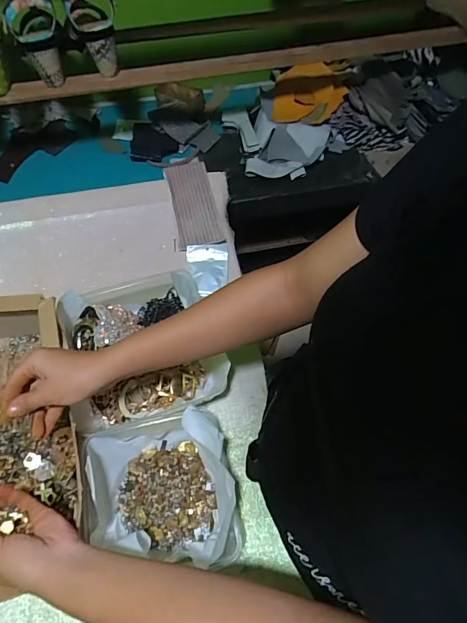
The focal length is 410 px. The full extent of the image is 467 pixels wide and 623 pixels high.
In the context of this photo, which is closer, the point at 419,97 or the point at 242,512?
the point at 242,512

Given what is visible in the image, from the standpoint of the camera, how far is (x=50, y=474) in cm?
48.0

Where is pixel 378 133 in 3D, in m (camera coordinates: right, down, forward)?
(0.365, -0.450, 1.006)

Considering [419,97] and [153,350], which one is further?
[419,97]

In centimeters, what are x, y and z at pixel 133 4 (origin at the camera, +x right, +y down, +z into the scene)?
(-23.6, -72.8, 90.0)

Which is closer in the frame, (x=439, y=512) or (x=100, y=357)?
(x=439, y=512)

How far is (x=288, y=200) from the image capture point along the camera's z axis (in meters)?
0.939

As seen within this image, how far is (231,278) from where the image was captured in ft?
2.205

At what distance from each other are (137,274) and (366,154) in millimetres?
681

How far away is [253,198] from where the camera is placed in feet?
3.004

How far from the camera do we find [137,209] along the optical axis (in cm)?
72.2

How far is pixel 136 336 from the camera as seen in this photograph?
1.369 feet

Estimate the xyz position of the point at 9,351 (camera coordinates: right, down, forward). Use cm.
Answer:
(-33.3, 5.8, 59.6)

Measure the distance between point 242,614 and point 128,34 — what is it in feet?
3.203

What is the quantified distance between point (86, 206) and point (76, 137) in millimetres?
480

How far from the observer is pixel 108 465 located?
0.507m

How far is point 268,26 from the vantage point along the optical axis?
87.7cm

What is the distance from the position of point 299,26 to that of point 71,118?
2.025 feet

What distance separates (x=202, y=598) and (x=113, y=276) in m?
0.479

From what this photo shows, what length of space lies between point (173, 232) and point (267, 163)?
1.253ft

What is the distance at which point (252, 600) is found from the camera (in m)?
0.320

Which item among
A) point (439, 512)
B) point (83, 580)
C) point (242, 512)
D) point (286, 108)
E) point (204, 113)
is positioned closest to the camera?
point (439, 512)

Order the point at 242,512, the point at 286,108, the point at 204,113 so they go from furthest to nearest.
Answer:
the point at 204,113
the point at 286,108
the point at 242,512
